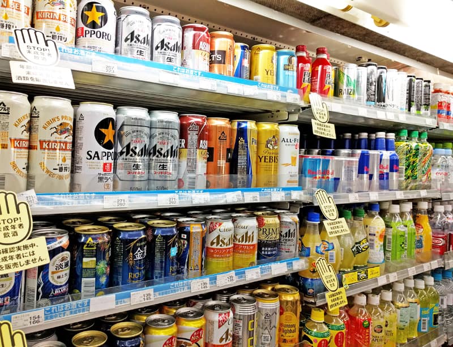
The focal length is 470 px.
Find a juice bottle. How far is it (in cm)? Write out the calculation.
Location: (375, 236)
Opposite edges: (372, 203), (380, 273)
Span in the image = √((380 - 372)² + (273 - 203)²) = 70 px
Physical span ≈ 20.3 cm
Distance from the camera = focal length × physical span / span in the image = 470 × 20.3 / 70 = 136.3 cm
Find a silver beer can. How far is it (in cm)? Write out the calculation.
Location: (131, 149)
Opposite edges: (129, 191), (133, 107)
Span in the image = √((133 - 129)² + (191 - 107)²) = 84 px
Physical span ≈ 16.3 cm
Distance from the camera = focal length × physical span / span in the image = 470 × 16.3 / 84 = 91.2 cm
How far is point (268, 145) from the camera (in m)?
1.10
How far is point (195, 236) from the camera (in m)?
0.97
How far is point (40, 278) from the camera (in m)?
0.81
